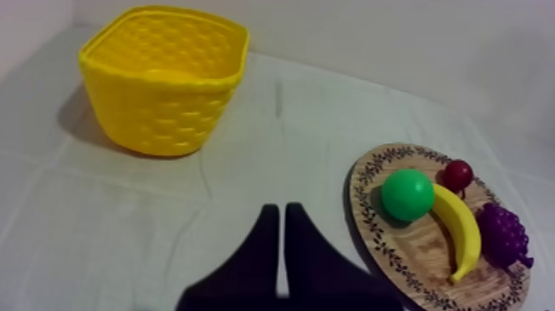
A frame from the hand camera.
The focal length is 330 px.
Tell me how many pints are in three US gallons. Three US gallons equal 24 US pints.
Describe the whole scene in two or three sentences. A yellow basket stands at the back left of a surface covered in pale cloth. At the right, a round wooden board with a dark leafy border holds a banana, a purple bunch of grapes, a green ball-shaped object and a small dark red one. Black gripper fingers reach in from the bottom edge.
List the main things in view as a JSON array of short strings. ["yellow basket", "round wooden board", "green ball-shaped object", "banana", "small dark red round object", "purple bunch of grapes", "black gripper fingers", "white cloth"]
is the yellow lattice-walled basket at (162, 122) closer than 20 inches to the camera yes
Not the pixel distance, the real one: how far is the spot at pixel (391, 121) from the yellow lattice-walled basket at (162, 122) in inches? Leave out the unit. 17.3
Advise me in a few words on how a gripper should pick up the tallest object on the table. Pinch its rim from above.
